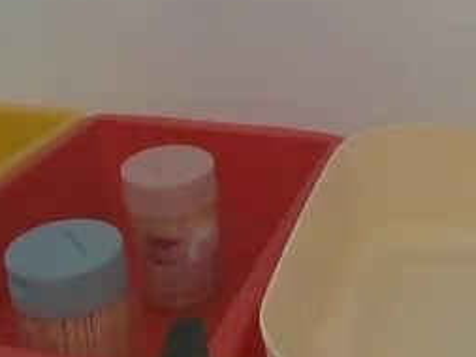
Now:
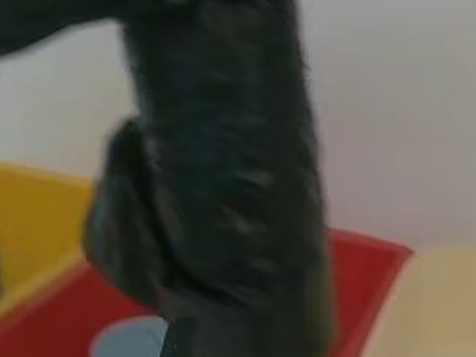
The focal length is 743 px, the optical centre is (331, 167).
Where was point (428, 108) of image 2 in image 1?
out of view
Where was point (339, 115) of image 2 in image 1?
[255, 10]
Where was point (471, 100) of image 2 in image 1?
out of view
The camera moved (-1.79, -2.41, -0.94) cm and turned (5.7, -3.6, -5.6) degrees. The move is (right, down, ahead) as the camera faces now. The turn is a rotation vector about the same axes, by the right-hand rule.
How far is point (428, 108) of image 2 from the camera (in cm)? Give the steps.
Same point in image 1: out of view, so can't triangulate
Depth ≈ 52.2 cm
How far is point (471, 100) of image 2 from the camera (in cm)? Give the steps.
Same point in image 1: out of view, so can't triangulate
Depth ≈ 51.1 cm
